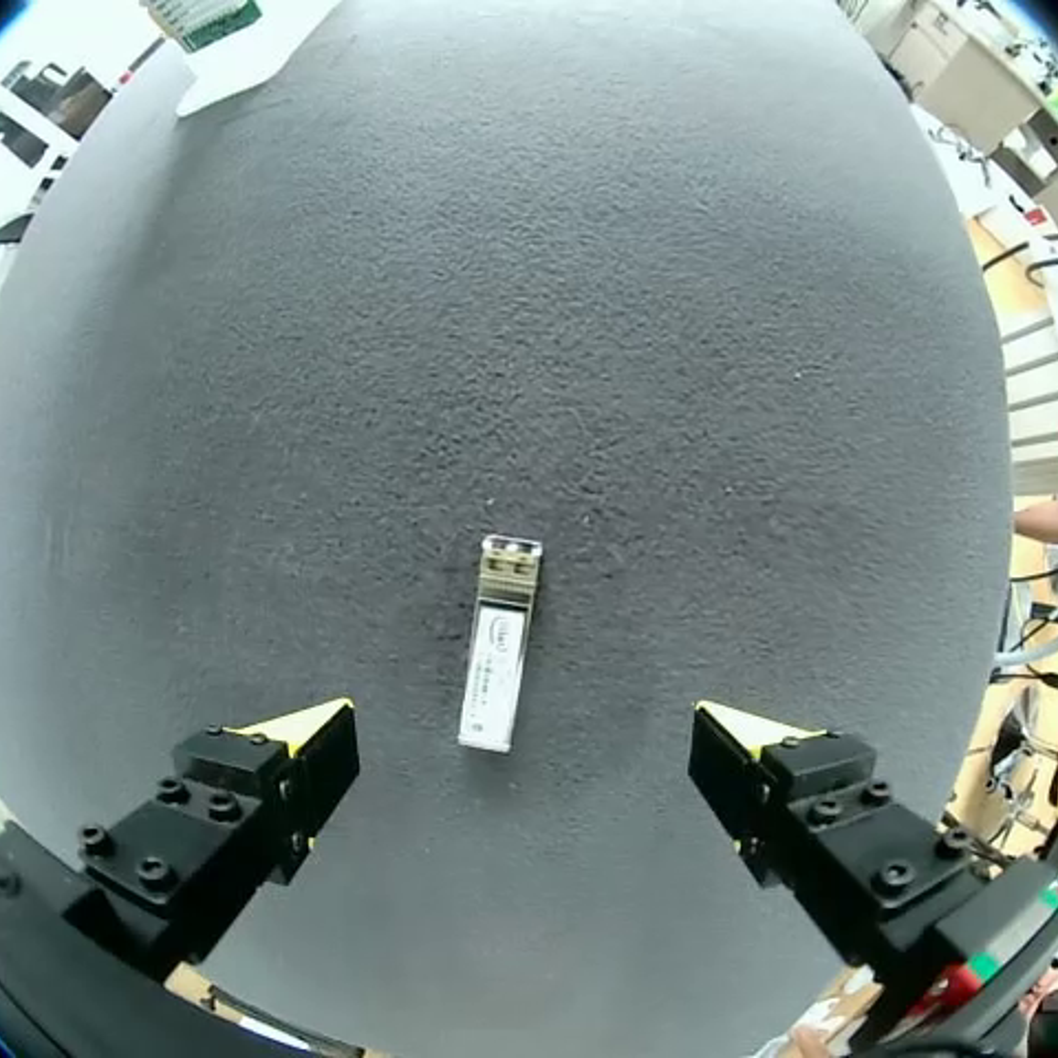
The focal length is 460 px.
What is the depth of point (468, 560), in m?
0.119
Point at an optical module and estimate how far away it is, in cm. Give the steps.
Position in the image: (497, 673)
Endpoints: (469, 640), (526, 647)
Span in the image = √((526 − 469)² + (647 − 640)²) = 57 px
Real span ≈ 1.4 cm
Depth = focal length × real span ÷ span in the image = 460 × 1.4 ÷ 57 = 11.3 cm
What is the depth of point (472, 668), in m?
0.112
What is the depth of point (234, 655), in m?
0.121
